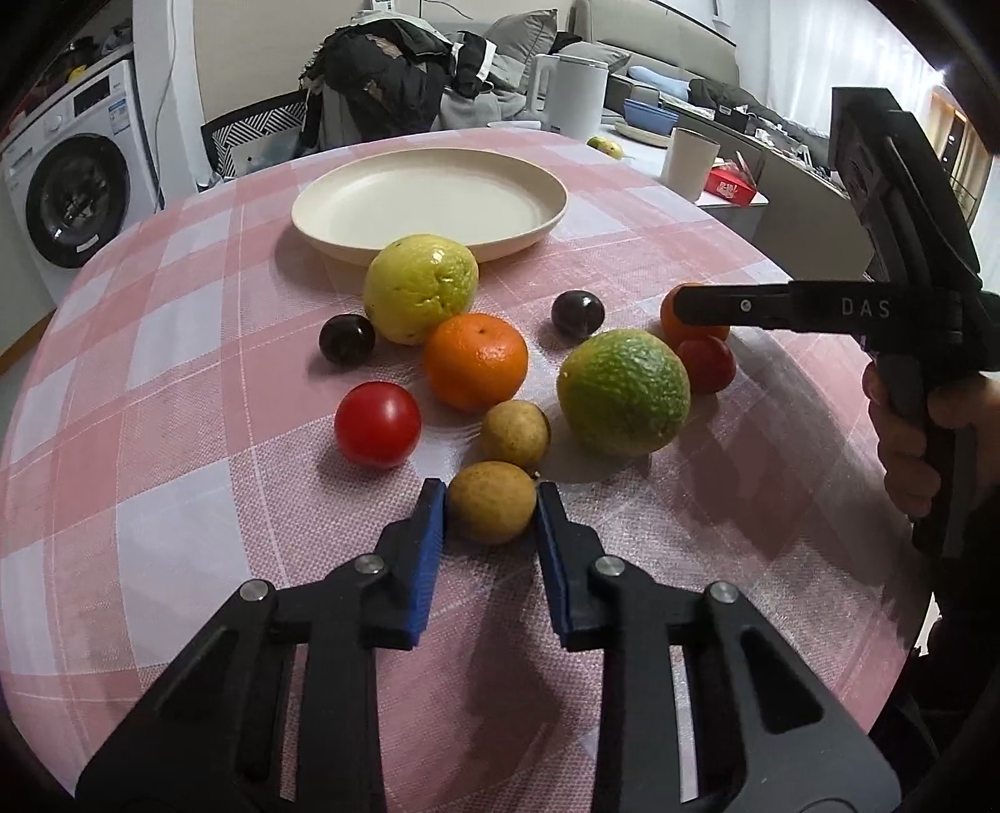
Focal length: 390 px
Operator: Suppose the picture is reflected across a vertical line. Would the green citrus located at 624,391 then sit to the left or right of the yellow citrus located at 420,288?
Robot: left
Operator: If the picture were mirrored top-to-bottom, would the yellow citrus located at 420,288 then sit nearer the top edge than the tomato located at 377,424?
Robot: no
